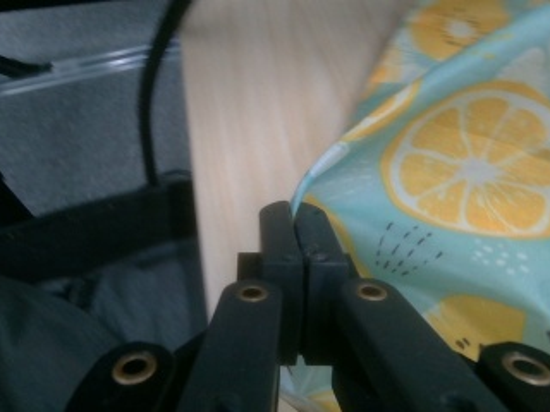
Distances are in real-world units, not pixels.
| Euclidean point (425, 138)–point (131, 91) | 43 inches |
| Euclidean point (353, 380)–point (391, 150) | 4 inches |
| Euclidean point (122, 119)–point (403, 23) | 39 inches |
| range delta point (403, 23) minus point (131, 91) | -35 inches |
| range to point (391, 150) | 6 inches |
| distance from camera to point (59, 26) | 48 inches |
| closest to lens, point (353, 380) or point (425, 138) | point (353, 380) |
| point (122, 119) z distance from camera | 41 inches |
